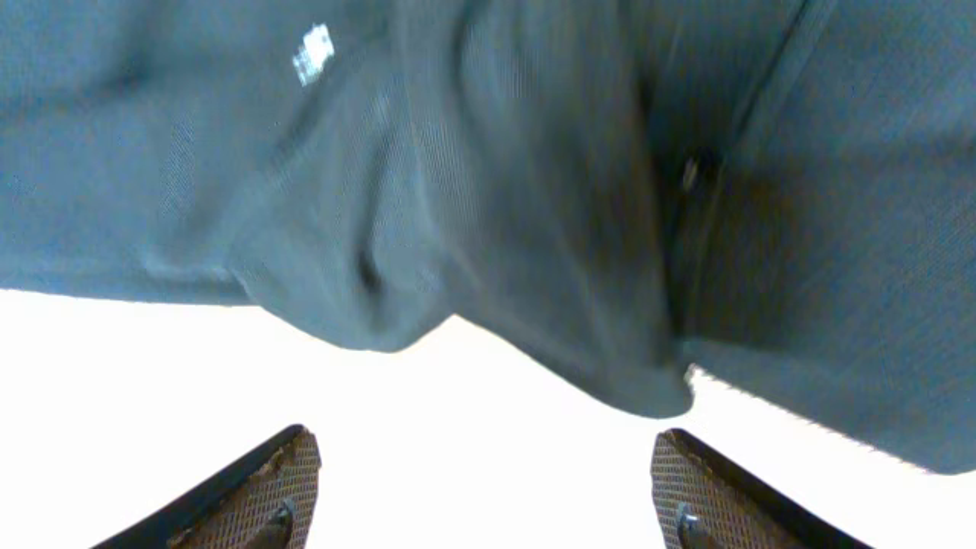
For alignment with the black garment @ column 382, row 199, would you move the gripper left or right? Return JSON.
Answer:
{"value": "left"}
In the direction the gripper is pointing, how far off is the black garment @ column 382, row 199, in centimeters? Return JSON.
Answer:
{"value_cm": 9}
